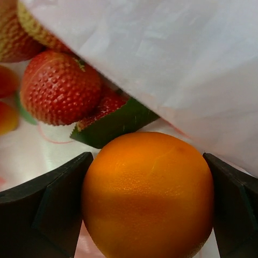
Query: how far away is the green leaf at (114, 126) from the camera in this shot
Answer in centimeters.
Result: Close to 12.4 centimeters.
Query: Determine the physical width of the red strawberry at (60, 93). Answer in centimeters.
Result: Around 4.0 centimeters across.
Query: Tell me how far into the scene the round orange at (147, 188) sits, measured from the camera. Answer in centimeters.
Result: It's 9.8 centimeters away.
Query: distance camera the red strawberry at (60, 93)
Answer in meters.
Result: Maybe 0.104 meters.
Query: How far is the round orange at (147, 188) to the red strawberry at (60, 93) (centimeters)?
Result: roughly 6.3 centimeters
